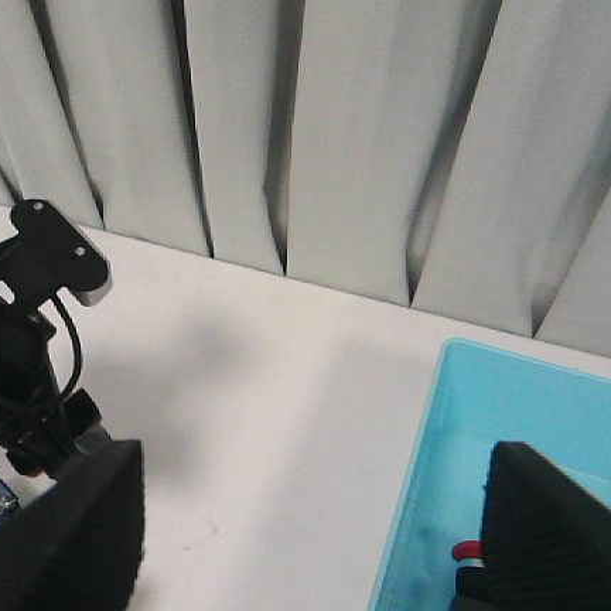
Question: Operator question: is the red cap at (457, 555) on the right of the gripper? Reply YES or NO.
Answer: YES

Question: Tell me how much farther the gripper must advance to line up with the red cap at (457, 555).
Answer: Close to 277 millimeters.

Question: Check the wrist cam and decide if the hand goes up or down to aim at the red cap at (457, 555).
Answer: Move down in the image.

